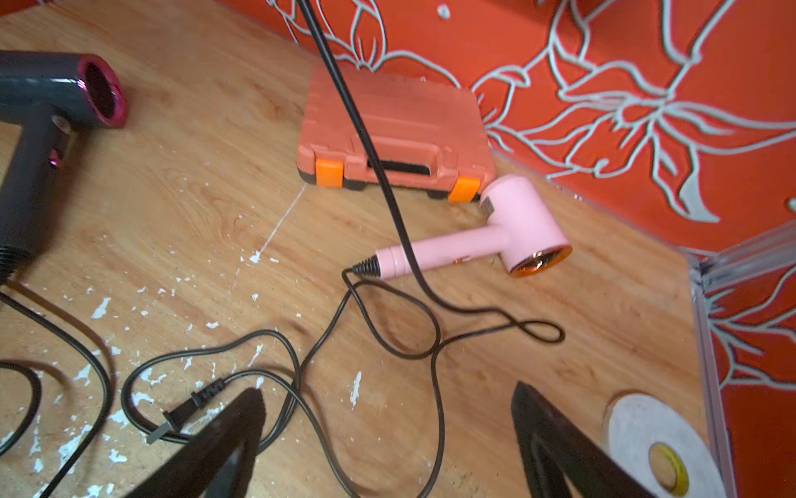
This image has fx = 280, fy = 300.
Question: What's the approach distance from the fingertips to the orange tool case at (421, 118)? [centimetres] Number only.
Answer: 37.7

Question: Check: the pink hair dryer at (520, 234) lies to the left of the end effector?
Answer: No

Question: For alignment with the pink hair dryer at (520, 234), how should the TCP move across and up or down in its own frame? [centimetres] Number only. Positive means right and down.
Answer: 15.5, 5.3

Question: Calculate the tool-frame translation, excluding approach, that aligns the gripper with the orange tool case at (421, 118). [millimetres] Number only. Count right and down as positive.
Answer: 43, -58

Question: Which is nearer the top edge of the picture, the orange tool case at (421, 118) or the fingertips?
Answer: The orange tool case at (421, 118)

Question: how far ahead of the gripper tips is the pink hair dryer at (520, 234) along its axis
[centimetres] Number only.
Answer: 24.3

